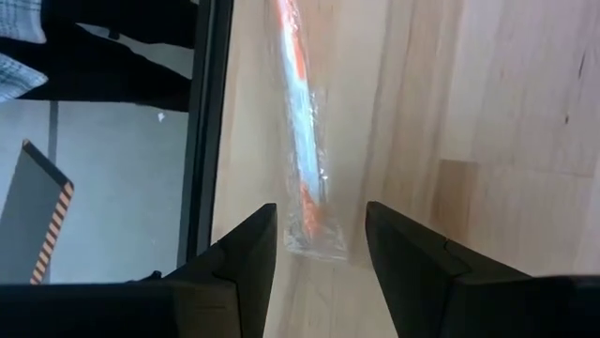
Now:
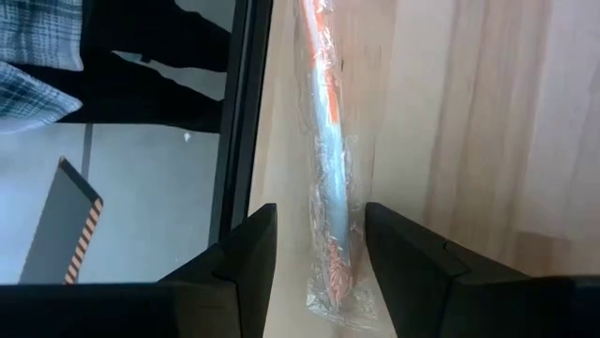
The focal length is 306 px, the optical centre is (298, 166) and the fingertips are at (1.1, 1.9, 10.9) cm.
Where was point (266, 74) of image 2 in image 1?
[231, 40]
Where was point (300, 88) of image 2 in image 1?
[269, 48]
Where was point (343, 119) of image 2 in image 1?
[309, 75]
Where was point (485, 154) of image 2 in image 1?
[415, 98]
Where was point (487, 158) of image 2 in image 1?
[417, 101]
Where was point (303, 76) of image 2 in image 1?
[272, 36]
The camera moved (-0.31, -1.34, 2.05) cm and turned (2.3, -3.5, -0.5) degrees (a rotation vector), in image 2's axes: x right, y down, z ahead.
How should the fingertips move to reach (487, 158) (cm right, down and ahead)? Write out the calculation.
In image 1: (417, 101)
Lens distortion: small
Without the rotation = (417, 101) rotated by (-2.3, 3.5, 0.5) degrees = (439, 113)
Parallax in x = 439 - 487 = -48 px
Pixels from centre = 439 - 298 = 141 px
Depth = (focal length * move right - pixels from centre * move ahead) / parallax = (306 * (-0.31) - 141 * 2.05) / (-48) = (-94.86 - 289.05) / (-48) = -383.91 / (-48) = 8.0 cm
Right of the camera = (x - centre x) * depth / focal length = (487 - 298) * 8.0 / 306 = 4.9 cm
Down from the camera = (y - centre y) * depth / focal length = (158 - 166) * 8.0 / 306 = -0.2 cm
From the fingertips = (right, down, depth) - fingertips = (4.9, -0.2, 8.0) - (1.1, 1.9, 10.9) = (3.8, -2.1, -2.9) cm
Between the fingers? no
